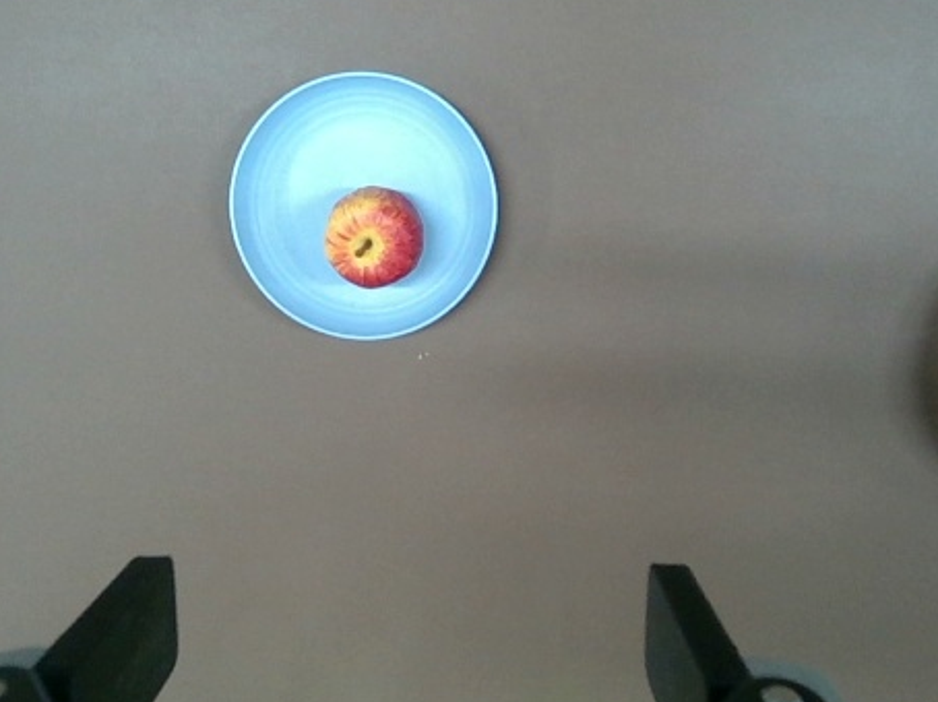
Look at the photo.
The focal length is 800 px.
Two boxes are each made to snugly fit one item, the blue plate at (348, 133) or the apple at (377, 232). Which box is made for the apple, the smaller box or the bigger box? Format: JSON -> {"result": "the smaller box"}
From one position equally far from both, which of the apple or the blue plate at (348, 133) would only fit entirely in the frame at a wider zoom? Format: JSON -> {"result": "the blue plate"}
